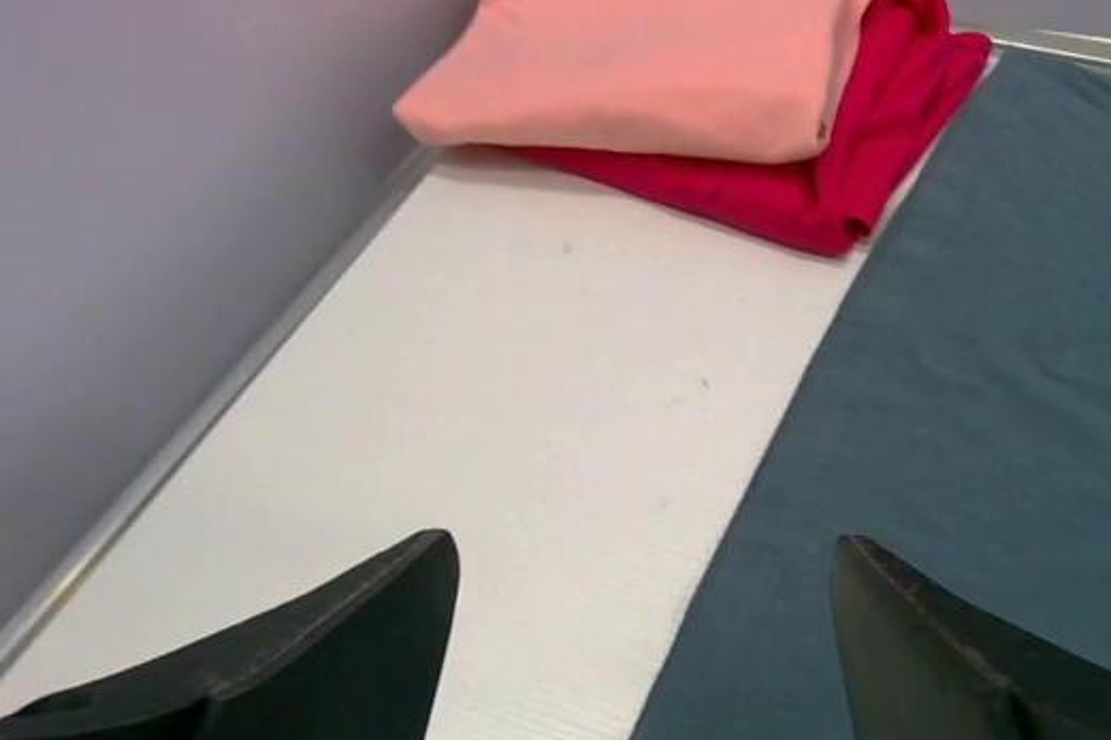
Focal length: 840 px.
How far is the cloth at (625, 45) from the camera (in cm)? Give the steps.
True size ≈ 22.6 cm
Edges: (455, 45), (856, 45)
Size in pixels = 856 - 455 = 401 px
Depth = focal length × true size / size in pixels = 840 × 22.6 / 401 = 47.3 cm
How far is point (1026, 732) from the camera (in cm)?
7.0
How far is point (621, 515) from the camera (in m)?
0.333
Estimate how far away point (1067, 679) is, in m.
0.082
